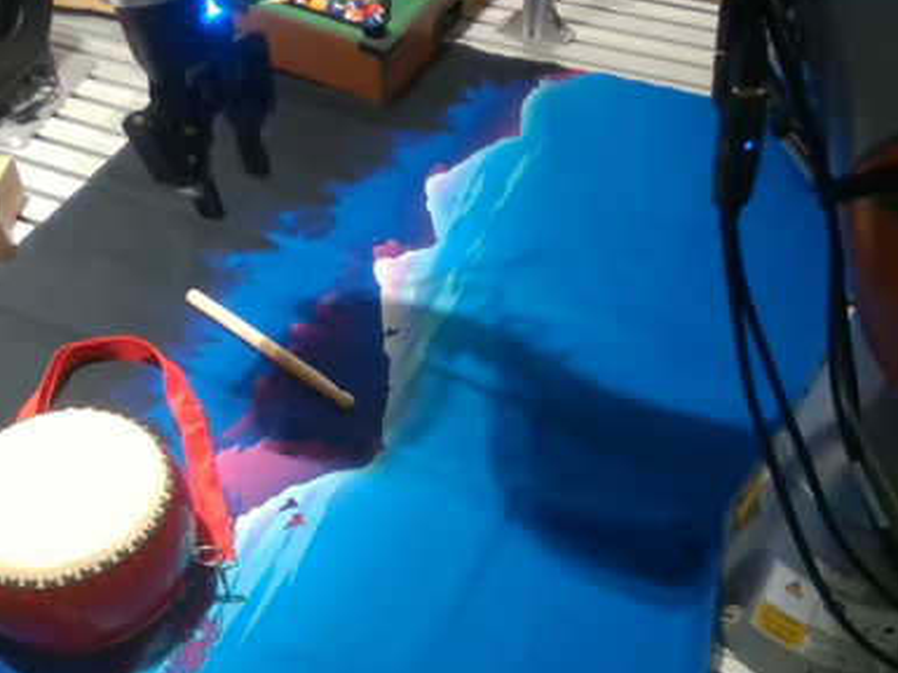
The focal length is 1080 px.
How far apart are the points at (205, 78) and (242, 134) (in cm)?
7.5
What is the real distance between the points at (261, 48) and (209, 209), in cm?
12.5
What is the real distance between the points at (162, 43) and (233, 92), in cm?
7.7
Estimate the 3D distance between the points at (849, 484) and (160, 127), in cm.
50.4
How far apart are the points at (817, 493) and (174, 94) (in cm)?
49.9
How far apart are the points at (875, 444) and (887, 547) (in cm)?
6.3
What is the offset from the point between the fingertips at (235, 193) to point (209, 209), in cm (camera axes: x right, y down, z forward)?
-1.5, 1.8, -3.1
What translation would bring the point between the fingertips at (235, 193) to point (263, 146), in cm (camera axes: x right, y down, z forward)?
2.2, -3.5, -0.4
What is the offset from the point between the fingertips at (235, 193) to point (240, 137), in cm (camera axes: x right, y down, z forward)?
0.4, -4.3, -0.2
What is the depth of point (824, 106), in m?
0.51
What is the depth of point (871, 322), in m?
0.52
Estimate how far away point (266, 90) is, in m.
0.82
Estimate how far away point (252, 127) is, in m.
0.82
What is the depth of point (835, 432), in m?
0.68
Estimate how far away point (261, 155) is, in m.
0.83
